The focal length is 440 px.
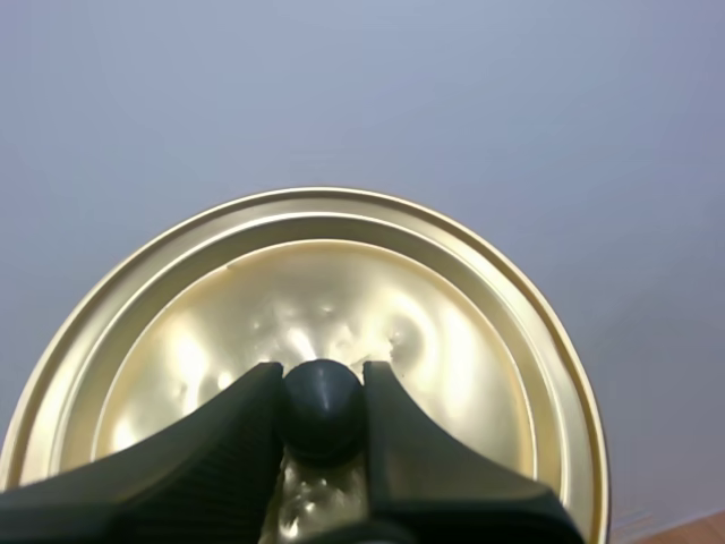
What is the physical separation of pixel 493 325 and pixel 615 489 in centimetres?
40.8

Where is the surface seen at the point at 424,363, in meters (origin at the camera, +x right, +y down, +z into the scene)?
(0.018, 0.031, 0.149)

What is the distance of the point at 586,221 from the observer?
0.326 metres

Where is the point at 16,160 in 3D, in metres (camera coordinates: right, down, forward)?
(-0.201, -0.063, 0.247)

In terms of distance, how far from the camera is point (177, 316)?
149 millimetres

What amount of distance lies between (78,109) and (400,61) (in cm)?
18.5

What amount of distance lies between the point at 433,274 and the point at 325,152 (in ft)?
0.489

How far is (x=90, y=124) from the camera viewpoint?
246 millimetres

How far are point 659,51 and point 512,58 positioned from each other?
0.104 meters

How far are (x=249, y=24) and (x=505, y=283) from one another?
0.668 ft

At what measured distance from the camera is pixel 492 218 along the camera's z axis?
31.2cm

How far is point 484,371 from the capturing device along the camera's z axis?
14.9 cm

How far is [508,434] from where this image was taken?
14.4 centimetres

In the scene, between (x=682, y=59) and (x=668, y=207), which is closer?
(x=682, y=59)

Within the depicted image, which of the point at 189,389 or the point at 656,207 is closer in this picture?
the point at 189,389

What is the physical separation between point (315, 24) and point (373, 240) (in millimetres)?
161

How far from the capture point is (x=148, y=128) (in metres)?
0.253

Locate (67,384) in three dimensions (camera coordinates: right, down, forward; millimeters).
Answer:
(-93, 35, 134)

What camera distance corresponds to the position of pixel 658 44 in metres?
0.287

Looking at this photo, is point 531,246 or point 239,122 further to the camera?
point 531,246

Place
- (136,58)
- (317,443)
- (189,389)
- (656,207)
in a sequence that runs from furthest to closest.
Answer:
(656,207), (136,58), (189,389), (317,443)

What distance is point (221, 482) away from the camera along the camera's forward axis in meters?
0.081

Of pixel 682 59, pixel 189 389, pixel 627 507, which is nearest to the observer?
pixel 189 389
